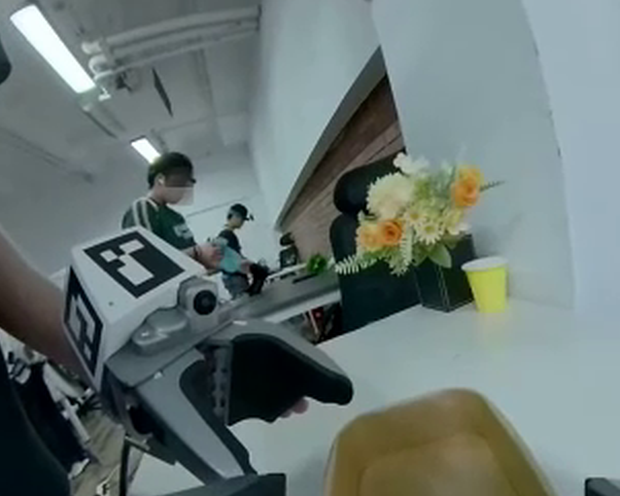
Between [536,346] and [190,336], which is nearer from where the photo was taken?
[190,336]

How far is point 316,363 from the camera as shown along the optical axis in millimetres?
221

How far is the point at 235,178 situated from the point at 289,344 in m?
5.185

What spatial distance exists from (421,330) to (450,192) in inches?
8.28

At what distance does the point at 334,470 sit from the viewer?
16.6 centimetres

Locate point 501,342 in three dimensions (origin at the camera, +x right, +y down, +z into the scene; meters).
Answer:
(0.225, 0.108, 0.314)

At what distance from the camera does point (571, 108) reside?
31.3 centimetres

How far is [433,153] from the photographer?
0.595 meters

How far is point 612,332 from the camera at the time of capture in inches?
9.02

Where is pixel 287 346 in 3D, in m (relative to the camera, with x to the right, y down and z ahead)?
(-0.019, 0.071, 0.230)

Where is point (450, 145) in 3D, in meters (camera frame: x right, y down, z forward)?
(0.238, -0.197, 0.537)

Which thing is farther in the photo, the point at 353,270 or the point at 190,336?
the point at 353,270

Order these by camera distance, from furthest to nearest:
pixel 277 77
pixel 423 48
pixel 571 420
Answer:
pixel 277 77
pixel 423 48
pixel 571 420

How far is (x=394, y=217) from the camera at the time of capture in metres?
0.383

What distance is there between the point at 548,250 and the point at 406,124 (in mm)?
434

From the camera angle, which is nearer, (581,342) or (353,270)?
(581,342)

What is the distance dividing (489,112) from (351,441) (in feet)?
1.570

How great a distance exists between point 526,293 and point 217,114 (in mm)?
4629

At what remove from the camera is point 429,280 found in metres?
0.506

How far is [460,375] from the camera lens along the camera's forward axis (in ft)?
0.933

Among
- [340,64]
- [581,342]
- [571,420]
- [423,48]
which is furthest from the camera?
[340,64]

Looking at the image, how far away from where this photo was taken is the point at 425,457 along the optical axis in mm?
181

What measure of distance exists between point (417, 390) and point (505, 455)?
16.0 centimetres
